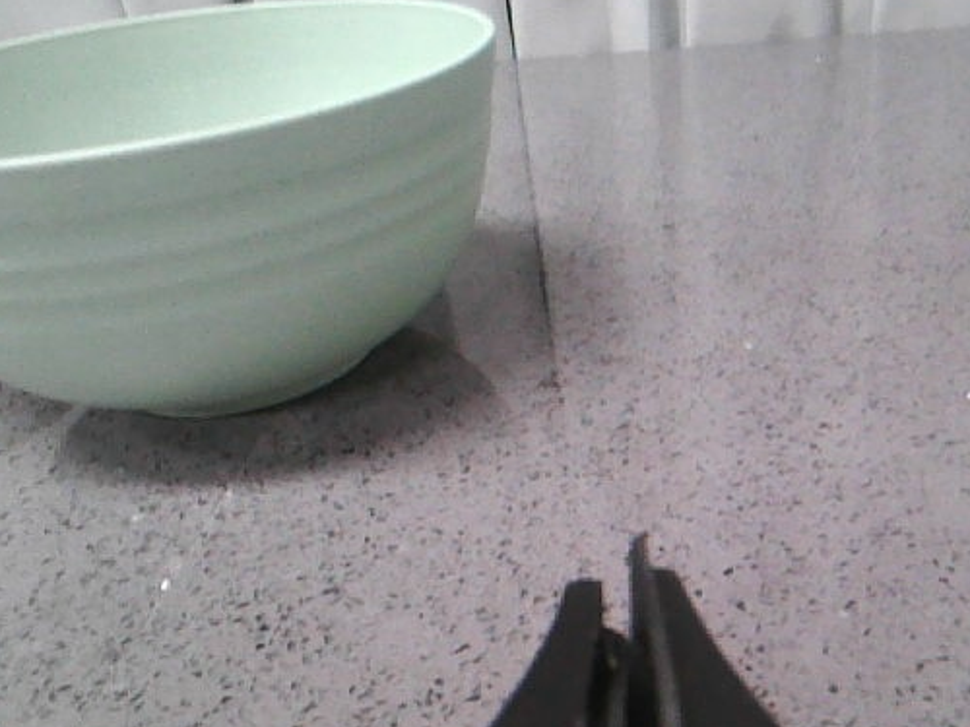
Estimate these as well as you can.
Prompt: Left or right: which way must the jaws travel to line up with the green bowl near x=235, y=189?
Response: left

Prompt: how far do I still have to push forward to be even with the green bowl
Response: 0.121 metres

Prompt: Gripper vs the green bowl in the camera picture: move up or move down to point straight at it?
Response: up

